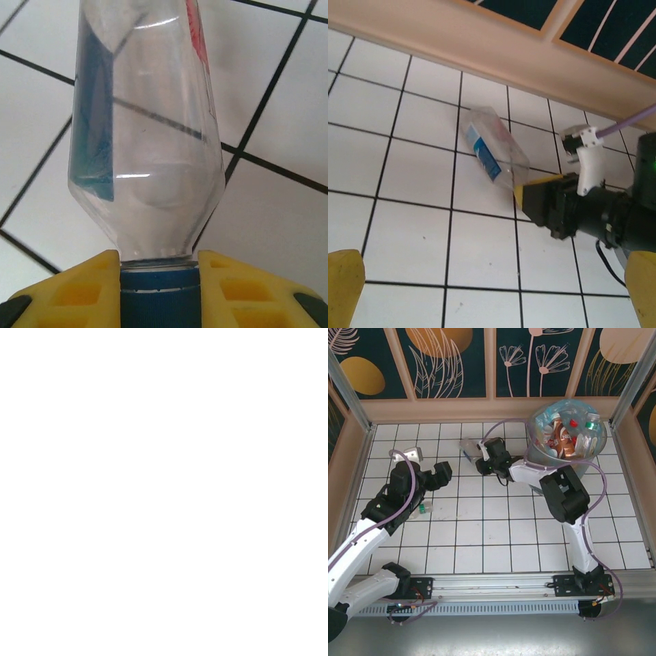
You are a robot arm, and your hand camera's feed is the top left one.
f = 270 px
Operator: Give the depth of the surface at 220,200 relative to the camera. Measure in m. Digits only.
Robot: 0.138
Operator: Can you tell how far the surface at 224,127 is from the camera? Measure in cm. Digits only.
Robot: 15.1
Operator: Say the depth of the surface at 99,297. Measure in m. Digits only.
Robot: 0.062
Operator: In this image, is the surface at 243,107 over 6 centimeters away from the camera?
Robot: Yes
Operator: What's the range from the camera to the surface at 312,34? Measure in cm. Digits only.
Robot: 16.4
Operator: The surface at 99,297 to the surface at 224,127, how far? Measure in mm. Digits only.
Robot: 113
